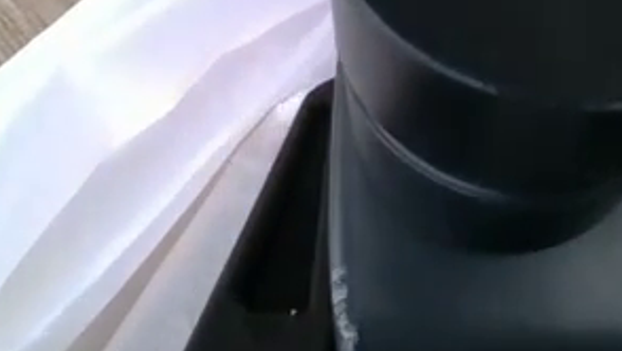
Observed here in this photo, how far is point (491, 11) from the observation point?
0.047m

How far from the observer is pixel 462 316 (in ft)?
0.241

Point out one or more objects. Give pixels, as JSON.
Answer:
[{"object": "dark can", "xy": [559, 75]}]

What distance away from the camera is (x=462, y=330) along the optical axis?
0.073 metres

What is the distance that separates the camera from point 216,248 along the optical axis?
159 millimetres

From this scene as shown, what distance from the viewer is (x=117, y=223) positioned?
0.498ft

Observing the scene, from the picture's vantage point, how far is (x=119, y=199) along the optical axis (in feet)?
0.498

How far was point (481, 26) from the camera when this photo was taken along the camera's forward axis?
1.83 inches

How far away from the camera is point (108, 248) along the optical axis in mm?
151

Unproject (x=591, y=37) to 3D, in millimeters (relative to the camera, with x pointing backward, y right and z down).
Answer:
(-46, 20, -10)
